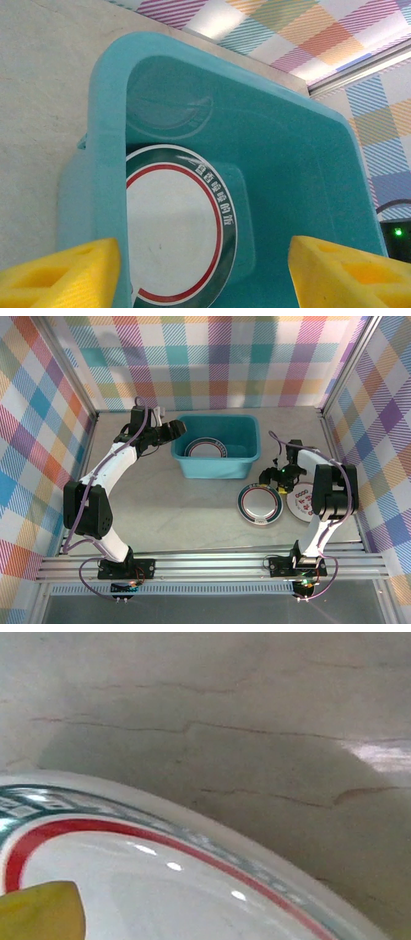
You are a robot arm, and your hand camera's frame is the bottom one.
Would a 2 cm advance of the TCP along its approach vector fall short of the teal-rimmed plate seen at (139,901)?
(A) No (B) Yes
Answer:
B
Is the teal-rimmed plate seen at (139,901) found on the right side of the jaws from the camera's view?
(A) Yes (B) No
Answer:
B
